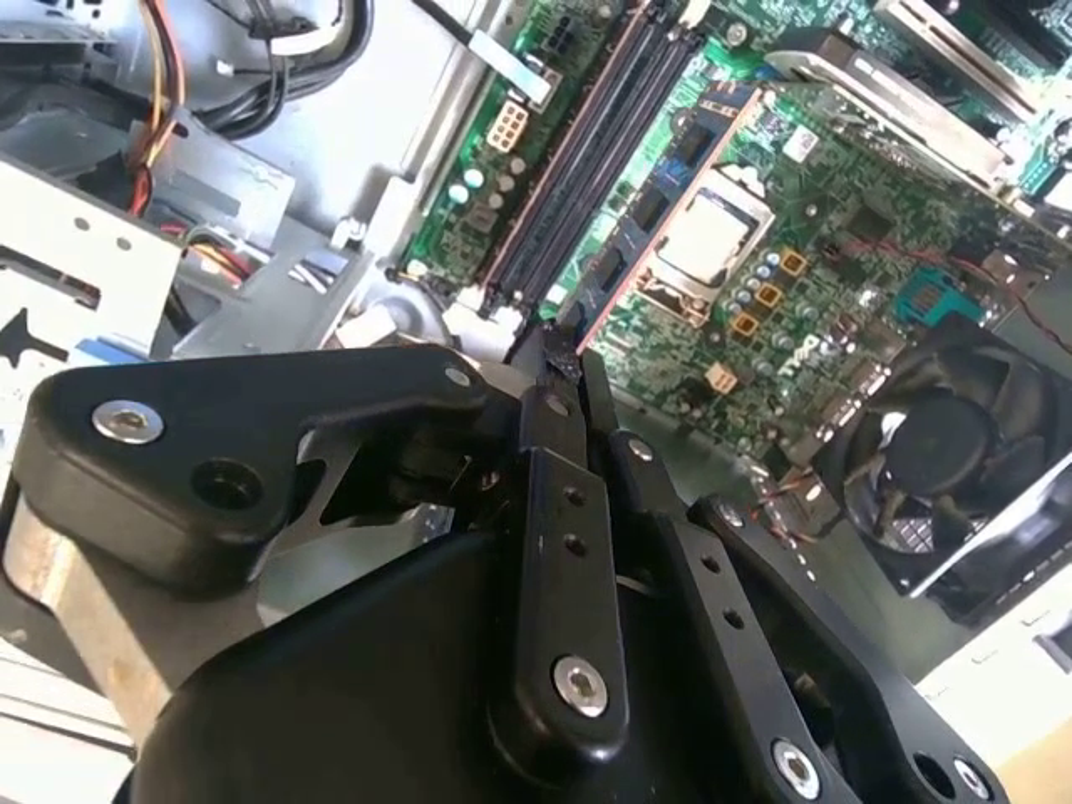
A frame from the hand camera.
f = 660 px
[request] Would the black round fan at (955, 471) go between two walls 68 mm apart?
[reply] no
